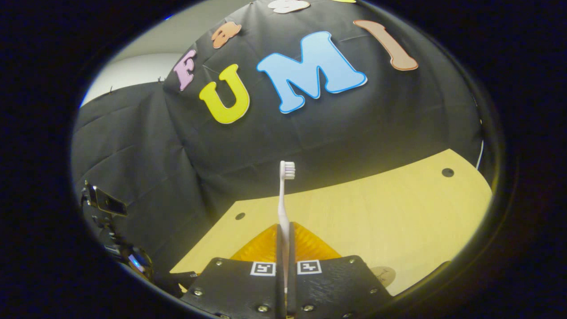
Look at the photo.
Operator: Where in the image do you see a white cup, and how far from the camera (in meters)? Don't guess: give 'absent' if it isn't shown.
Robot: absent
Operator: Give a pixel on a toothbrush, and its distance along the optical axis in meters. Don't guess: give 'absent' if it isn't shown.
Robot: (283, 216), 0.140 m
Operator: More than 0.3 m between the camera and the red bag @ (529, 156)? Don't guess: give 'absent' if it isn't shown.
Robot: absent
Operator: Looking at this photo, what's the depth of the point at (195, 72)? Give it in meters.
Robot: 0.621
